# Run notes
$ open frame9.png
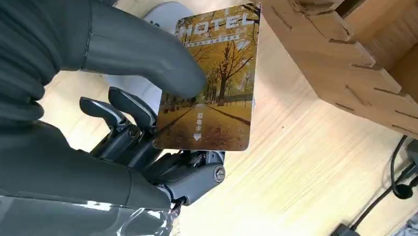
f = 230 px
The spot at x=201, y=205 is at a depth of 0.28 meters.
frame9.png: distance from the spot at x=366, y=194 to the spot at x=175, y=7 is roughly 0.43 meters
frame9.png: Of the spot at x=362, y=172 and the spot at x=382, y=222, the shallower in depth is the spot at x=362, y=172.
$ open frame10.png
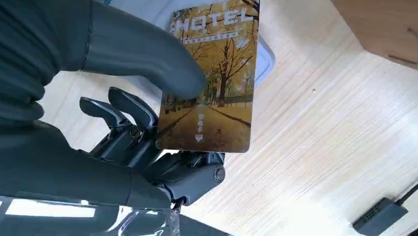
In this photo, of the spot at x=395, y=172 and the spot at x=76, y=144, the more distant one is the spot at x=395, y=172.
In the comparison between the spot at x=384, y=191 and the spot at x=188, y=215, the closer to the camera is the spot at x=188, y=215.
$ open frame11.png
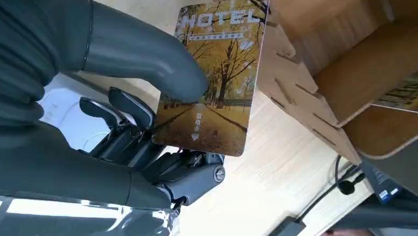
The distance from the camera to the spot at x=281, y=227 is 0.43 meters.
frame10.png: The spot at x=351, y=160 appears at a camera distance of 0.30 meters.
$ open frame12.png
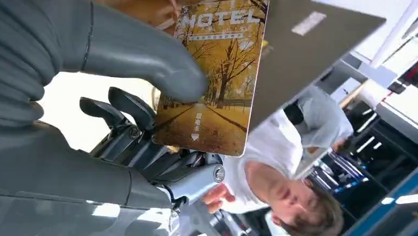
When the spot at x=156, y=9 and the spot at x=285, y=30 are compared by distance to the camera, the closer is the spot at x=156, y=9.
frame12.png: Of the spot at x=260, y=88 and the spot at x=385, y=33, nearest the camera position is the spot at x=260, y=88.
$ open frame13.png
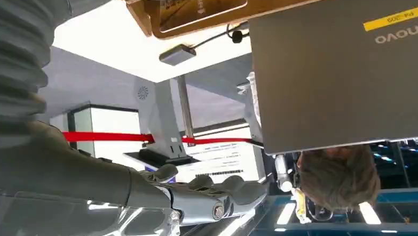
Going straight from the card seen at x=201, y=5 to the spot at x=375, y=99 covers 0.23 meters.
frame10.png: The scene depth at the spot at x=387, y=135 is 0.29 meters.
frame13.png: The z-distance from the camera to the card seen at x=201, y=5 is 0.14 meters.
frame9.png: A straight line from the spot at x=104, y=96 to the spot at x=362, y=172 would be 0.40 meters long.
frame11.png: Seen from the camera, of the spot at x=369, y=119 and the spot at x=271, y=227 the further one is the spot at x=271, y=227.
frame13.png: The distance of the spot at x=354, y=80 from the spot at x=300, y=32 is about 0.10 meters.
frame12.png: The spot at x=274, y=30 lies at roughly 0.47 meters from the camera.
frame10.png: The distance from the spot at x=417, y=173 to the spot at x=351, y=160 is 0.13 meters.
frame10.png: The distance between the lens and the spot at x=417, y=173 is 0.34 meters.
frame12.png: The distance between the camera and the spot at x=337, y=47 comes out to 0.39 meters.
